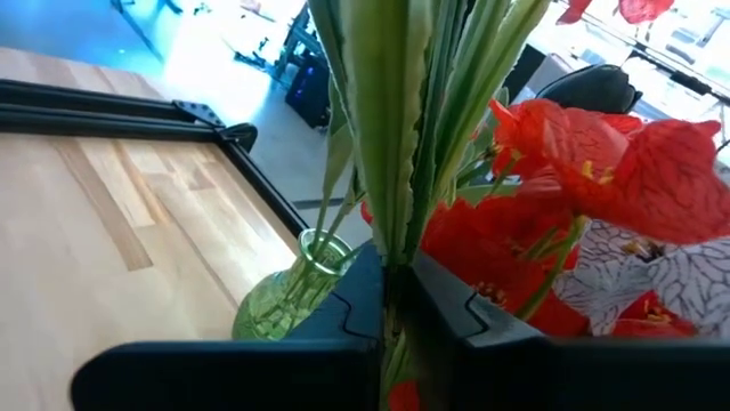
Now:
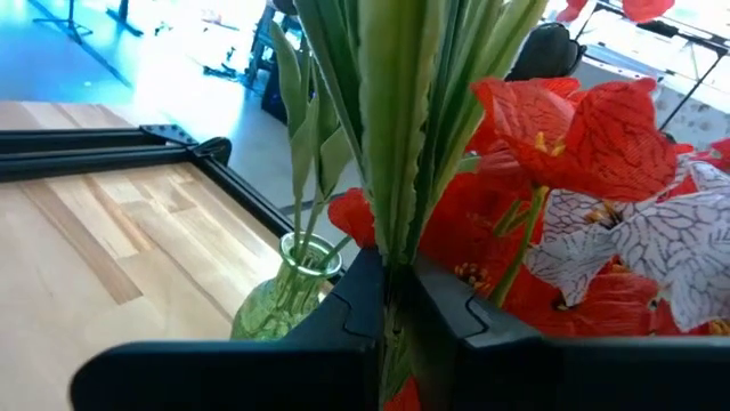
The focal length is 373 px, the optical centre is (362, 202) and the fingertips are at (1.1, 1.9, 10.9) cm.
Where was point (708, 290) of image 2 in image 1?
out of view
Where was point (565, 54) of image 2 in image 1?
[623, 95]
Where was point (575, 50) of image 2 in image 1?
[632, 94]
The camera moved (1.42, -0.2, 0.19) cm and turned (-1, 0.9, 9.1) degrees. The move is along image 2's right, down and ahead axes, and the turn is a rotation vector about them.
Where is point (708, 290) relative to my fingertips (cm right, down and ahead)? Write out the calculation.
Same point in image 1: out of view, so can't triangulate
Depth by eye ≈ 9.7 cm
Right of the camera = (x - centre x) × depth / focal length = (708 - 362) × 9.7 / 373 = 9.0 cm
Down from the camera = (y - centre y) × depth / focal length = (290 - 202) × 9.7 / 373 = 2.3 cm
From the fingertips = (right, down, depth) - fingertips = (9.0, 2.3, 9.7) - (1.1, 1.9, 10.9) = (7.9, 0.4, -1.2) cm
Between the fingers? no
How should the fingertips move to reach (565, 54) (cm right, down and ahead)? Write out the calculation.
Same point in image 1: (623, 95)
Lens distortion: small
Without the rotation = (623, 95) rotated by (1, -0.9, -9.1) degrees = (595, 50)
Parallax in x = 595 - 565 = 30 px
Pixels from centre = 595 - 362 = 233 px
Depth = (focal length × move right - pixels from centre × move ahead) / parallax = (373 × 1.42 - 233 × 0.19) / 30 = (529.66 - 44.27) / 30 = 485.39 / 30 = 16.2 cm
Right of the camera = (x - centre x) × depth / focal length = (565 - 362) × 16.2 / 373 = 8.8 cm
Down from the camera = (y - centre y) × depth / focal length = (54 - 202) × 16.2 / 373 = -6.4 cm
From the fingertips = (right, down, depth) - fingertips = (8.8, -6.4, 16.2) - (1.1, 1.9, 10.9) = (7.7, -8.3, 5.3) cm
Between the fingers? no
